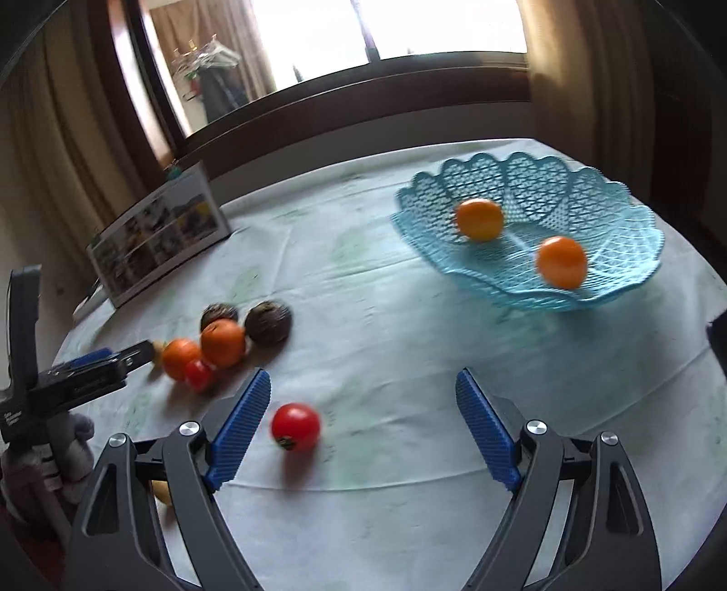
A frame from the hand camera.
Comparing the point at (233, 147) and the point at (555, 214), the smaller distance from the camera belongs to the point at (555, 214).
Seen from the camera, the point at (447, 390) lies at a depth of 14.7cm.
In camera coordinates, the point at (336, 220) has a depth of 33.7cm.
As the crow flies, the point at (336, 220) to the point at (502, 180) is 20.2cm.
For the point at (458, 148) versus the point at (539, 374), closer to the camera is the point at (539, 374).
